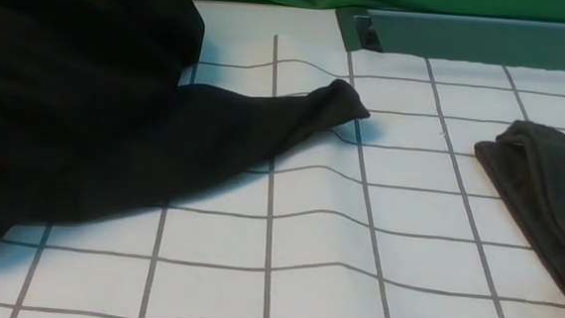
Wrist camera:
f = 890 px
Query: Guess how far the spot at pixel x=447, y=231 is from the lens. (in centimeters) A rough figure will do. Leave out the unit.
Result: 41
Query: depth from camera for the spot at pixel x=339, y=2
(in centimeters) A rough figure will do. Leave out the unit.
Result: 62
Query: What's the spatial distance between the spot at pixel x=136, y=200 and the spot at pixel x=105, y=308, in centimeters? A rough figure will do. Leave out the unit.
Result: 7
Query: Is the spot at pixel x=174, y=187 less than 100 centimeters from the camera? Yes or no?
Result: Yes.
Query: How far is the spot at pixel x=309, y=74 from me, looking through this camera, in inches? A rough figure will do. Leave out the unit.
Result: 21
